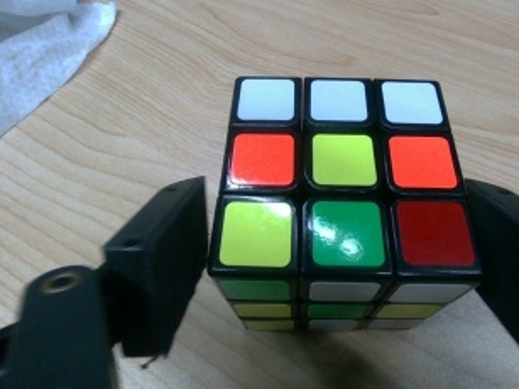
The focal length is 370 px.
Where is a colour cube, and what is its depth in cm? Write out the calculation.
Location: (342, 251)
Opposite edges: (217, 203), (465, 203)
Apparent size = 465 − 217 = 248 px
Actual size ≈ 4.8 cm
Distance from the camera = focal length × actual size ÷ apparent size = 370 × 4.8 ÷ 248 = 7.2 cm
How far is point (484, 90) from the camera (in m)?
0.18
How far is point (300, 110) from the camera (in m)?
0.08
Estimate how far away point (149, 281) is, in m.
0.06
